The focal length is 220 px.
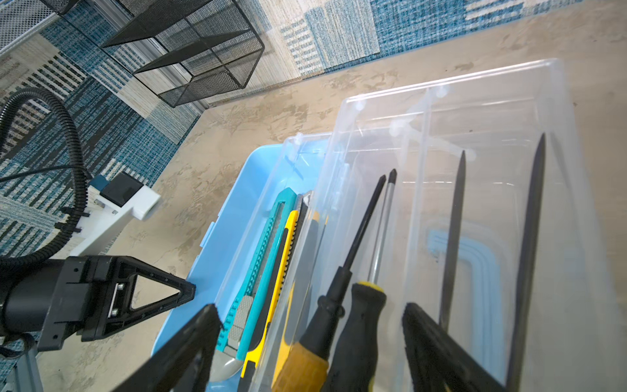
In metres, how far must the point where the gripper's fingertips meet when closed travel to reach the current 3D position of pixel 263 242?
0.146

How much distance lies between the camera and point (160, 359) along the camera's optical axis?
6.5 cm

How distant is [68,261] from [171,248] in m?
0.263

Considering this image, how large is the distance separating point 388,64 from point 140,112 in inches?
27.79

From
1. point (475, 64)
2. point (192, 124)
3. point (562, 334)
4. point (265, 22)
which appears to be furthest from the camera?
point (192, 124)

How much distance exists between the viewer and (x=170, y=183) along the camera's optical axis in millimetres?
587

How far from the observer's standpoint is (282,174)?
11.05 inches

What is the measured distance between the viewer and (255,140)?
0.486 meters

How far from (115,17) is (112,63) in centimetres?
10.8

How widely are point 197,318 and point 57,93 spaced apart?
0.771m

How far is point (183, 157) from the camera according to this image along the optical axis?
0.637 m

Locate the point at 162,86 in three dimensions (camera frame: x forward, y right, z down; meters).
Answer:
(0.709, -0.474, -0.321)

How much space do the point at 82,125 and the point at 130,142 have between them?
103 mm

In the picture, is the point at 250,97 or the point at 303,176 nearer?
the point at 303,176

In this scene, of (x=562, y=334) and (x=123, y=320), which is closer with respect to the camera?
(x=562, y=334)

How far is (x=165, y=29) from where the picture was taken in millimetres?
539

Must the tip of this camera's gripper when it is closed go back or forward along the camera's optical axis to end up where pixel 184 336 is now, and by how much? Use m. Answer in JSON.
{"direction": "back", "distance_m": 0.021}

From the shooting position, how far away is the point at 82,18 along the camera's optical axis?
55.7cm

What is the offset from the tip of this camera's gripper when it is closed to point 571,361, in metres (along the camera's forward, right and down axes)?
(0.051, 0.174, 0.053)

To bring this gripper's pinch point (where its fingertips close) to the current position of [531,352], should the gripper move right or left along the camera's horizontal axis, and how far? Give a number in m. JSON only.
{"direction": "right", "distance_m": 0.157}

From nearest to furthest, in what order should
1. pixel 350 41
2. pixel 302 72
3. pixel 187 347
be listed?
1. pixel 187 347
2. pixel 350 41
3. pixel 302 72

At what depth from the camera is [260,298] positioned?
0.198 meters

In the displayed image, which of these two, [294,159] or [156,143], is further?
[156,143]

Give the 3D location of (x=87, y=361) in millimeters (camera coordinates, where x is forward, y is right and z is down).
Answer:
(384, -387, 274)

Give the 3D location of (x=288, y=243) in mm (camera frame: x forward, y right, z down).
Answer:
(216, -21, 46)

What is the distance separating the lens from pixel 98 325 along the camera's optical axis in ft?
0.622

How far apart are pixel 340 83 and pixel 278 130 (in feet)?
0.503
